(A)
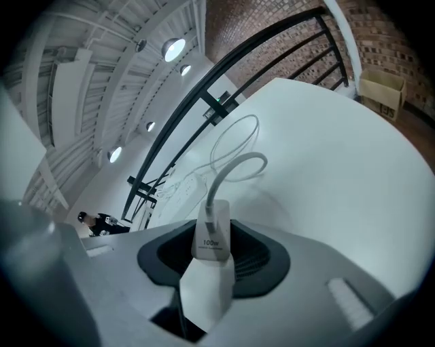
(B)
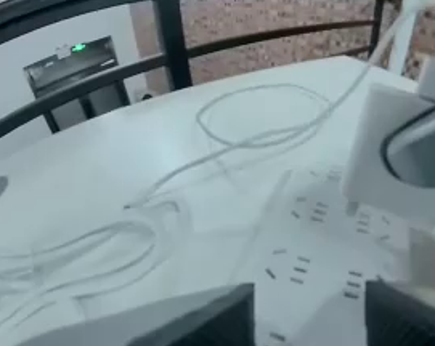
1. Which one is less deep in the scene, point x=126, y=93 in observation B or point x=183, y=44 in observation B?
Looks like point x=183, y=44 in observation B.
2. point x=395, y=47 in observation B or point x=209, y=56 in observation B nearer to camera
Point x=395, y=47 in observation B sits closer.
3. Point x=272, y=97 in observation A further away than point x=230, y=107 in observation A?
no
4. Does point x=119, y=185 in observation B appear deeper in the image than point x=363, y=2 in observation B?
no
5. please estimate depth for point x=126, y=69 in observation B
The camera is 2.0 feet from point x=126, y=69 in observation B.
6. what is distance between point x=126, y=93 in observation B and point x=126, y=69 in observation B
Best guess: 17.5 feet.
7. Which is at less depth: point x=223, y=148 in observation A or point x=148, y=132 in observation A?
Point x=223, y=148 in observation A is closer.
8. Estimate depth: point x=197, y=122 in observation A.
Maybe 16.9 feet.
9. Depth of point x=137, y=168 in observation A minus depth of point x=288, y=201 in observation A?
by 12.6 feet
